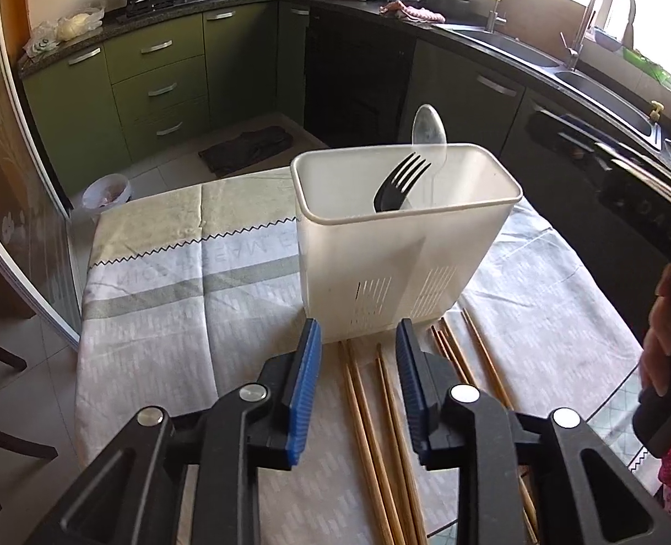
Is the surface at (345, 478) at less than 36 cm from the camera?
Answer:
Yes
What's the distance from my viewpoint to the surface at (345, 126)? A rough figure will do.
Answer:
Roughly 139 cm
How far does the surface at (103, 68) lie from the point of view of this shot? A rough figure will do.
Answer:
Roughly 98 cm
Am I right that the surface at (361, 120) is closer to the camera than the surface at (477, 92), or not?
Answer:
No
